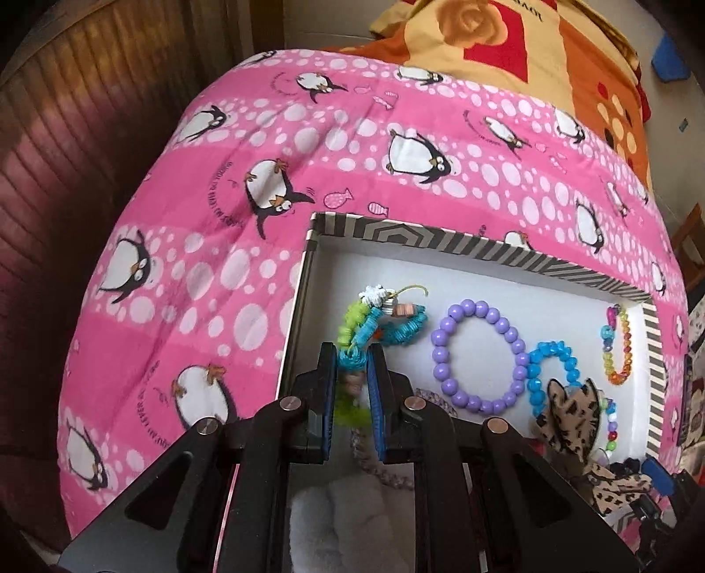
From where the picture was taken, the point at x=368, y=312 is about 12.4 cm away.
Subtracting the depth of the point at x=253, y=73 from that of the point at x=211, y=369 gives -8.3 cm.
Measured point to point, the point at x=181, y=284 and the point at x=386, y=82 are 26.3 cm apart.
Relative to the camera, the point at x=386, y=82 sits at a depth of 21.8 cm.
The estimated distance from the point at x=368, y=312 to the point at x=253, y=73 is 27.7 cm.
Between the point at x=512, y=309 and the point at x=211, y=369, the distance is 18.4 cm.
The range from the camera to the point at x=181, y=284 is 13.7 cm.
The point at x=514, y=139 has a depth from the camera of 20.5 cm.
